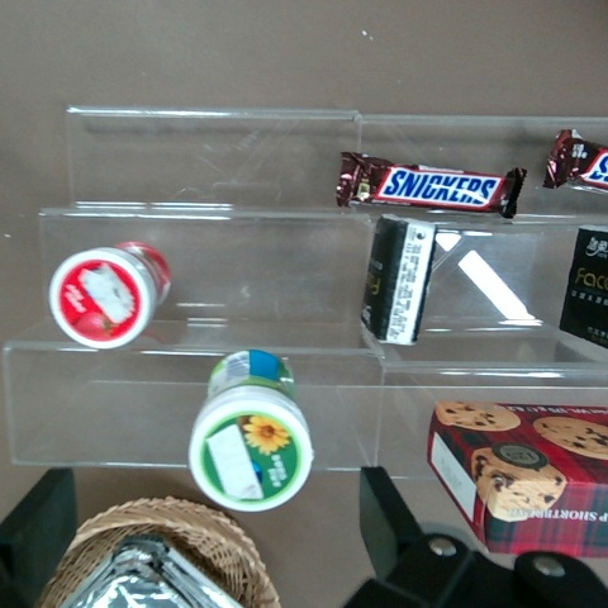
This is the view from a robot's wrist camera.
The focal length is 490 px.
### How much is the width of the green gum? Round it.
~5 centimetres

